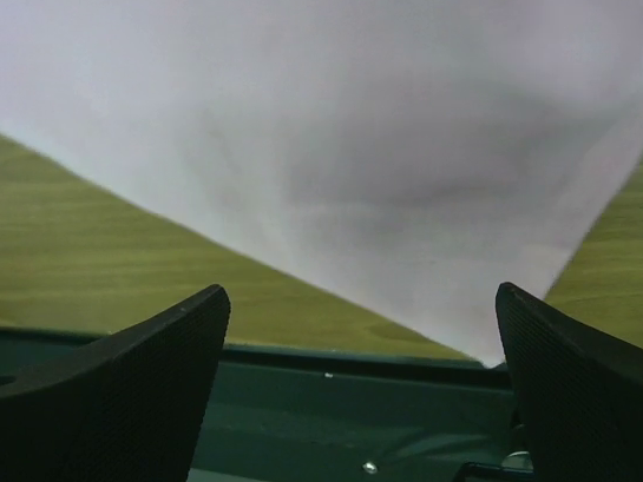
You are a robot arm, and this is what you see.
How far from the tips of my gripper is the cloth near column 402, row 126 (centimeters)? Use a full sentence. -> Measured from the fingertips, the cloth near column 402, row 126 is 6 centimeters away.
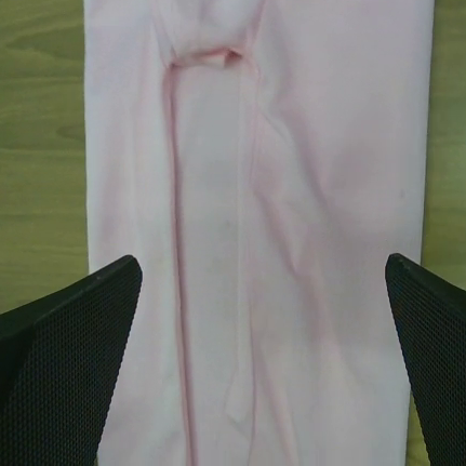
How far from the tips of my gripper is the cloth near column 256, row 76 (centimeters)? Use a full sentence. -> Measured from the fingertips, the cloth near column 256, row 76 is 17 centimeters away.
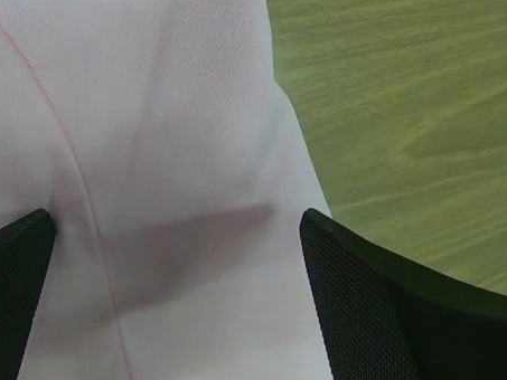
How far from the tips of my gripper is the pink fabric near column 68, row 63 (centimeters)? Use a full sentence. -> Measured from the fingertips, the pink fabric near column 68, row 63 is 6 centimeters away.
